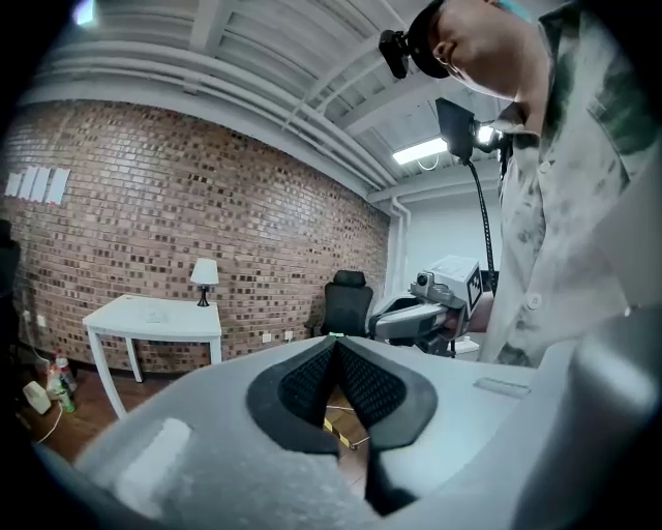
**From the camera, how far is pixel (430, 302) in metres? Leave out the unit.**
0.21

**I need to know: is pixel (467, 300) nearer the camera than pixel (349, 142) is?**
Yes.

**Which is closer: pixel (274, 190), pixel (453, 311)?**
pixel (453, 311)

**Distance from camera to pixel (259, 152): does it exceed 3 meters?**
No.

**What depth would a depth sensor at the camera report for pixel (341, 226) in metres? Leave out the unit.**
2.09

